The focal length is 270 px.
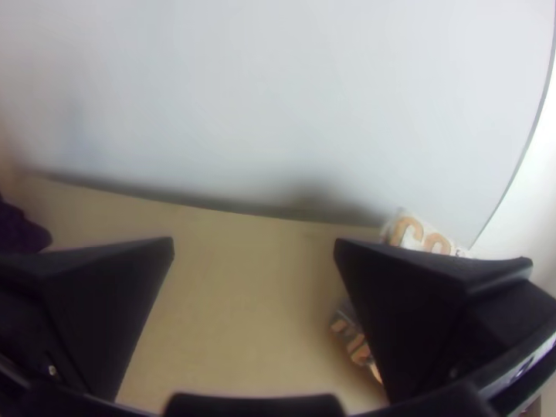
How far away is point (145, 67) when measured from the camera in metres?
0.473

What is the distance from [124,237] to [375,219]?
62.7 centimetres

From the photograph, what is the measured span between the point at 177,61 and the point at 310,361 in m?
0.604

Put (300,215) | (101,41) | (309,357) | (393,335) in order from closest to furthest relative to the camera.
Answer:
(393,335) → (309,357) → (101,41) → (300,215)

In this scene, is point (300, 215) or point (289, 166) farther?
point (300, 215)

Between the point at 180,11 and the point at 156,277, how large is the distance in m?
0.527

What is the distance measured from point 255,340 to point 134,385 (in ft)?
0.648

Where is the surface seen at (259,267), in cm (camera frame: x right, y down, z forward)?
(-3.2, 10.6, 46.4)

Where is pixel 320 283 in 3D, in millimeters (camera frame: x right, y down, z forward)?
(74, 130, 447)

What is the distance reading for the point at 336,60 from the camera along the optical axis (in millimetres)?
441

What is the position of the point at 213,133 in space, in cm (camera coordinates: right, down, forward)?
(-14.7, -17.1, 57.8)

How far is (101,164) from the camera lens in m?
0.678

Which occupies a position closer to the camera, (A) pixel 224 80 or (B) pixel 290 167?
(A) pixel 224 80

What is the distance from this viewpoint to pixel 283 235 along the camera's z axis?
1.713 ft

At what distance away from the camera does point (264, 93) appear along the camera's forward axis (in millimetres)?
504

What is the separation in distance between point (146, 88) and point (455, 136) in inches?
28.95

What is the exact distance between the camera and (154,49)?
445 millimetres

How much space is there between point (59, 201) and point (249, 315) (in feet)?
1.876

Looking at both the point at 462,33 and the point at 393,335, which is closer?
the point at 393,335

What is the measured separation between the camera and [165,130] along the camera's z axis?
58.2 cm

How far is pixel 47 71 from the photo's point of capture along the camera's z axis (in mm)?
467

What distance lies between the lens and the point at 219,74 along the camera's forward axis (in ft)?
1.579

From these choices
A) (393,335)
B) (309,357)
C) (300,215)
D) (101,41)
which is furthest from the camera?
(300,215)
